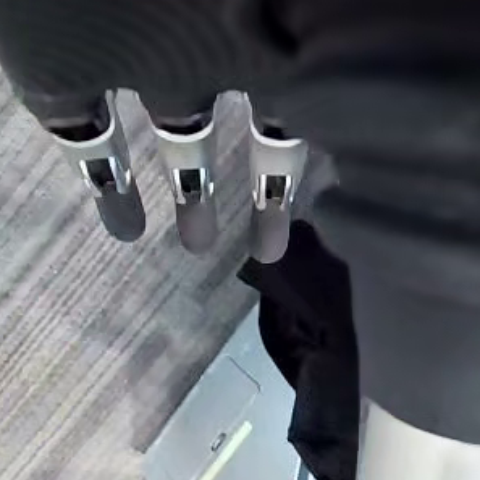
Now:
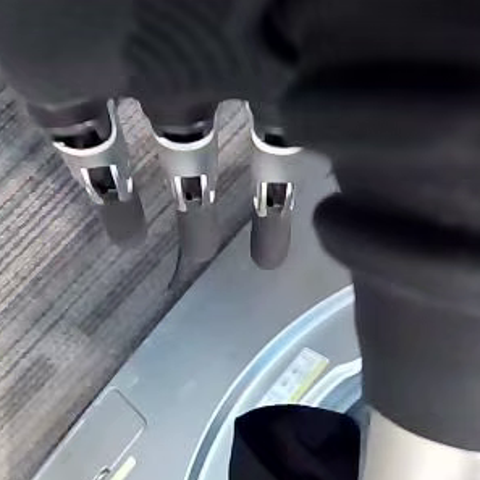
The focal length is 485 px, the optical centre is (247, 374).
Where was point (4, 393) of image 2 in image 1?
[127, 361]
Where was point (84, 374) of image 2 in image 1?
[197, 343]
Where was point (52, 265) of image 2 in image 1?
[166, 236]
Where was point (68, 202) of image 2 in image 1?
hidden
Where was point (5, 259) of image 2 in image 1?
hidden
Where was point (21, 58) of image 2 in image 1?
on the gripper
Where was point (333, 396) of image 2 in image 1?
hidden
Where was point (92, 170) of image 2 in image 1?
on the gripper
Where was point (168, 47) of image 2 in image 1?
on the gripper
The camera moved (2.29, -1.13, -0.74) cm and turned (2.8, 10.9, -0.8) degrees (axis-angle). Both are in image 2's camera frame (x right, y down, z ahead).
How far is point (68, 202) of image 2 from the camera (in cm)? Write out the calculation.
Match in image 1: hidden, so can't triangulate
Depth ~ 47.8 cm
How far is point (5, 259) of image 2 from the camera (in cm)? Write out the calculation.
Match in image 1: hidden, so can't triangulate
Depth ~ 46.7 cm
